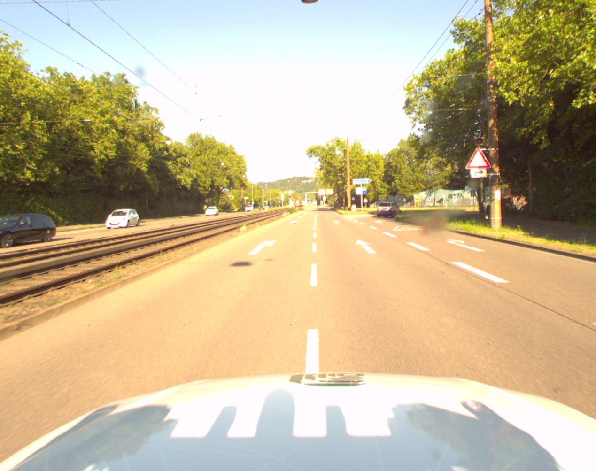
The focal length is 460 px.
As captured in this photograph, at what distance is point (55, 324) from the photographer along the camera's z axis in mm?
6228

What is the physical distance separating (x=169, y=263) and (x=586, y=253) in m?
10.7

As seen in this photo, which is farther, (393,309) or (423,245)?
(423,245)

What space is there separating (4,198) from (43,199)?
16.2 feet

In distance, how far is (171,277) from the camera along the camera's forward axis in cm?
983

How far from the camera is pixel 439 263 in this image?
36.8 ft

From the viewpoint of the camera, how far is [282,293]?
794 centimetres

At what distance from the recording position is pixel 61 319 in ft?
20.9

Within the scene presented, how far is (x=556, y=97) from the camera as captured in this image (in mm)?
22106

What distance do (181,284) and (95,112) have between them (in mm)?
42823

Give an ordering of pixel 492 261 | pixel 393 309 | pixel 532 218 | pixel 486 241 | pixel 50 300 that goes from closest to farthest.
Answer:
pixel 393 309 < pixel 50 300 < pixel 492 261 < pixel 486 241 < pixel 532 218

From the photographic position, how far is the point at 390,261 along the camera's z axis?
1175 centimetres

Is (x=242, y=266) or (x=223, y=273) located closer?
(x=223, y=273)

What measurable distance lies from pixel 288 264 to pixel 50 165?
120 feet

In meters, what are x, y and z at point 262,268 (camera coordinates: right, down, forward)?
(-0.79, 0.75, 10.86)

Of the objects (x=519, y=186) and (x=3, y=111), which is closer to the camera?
(x=519, y=186)

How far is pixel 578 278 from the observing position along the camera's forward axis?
862 cm

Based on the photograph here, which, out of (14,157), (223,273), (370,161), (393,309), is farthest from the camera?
(370,161)

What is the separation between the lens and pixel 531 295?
7.30 metres

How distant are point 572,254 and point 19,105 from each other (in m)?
38.2

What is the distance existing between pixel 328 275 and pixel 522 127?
1992 cm

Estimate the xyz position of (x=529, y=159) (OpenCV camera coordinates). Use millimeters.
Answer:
(14282, -4636, 27039)

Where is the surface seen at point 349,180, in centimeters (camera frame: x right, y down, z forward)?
(837, -871, 7131)
